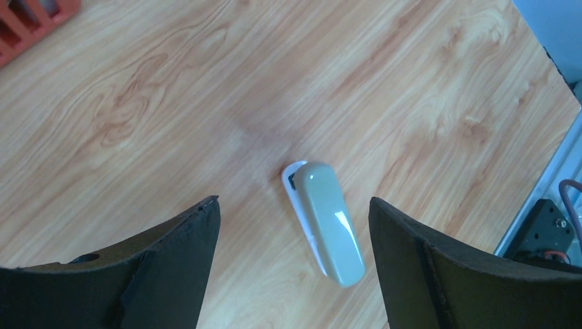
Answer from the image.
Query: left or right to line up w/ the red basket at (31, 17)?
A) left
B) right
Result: A
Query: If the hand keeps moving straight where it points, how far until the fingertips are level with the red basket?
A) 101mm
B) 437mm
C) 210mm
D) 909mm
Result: A
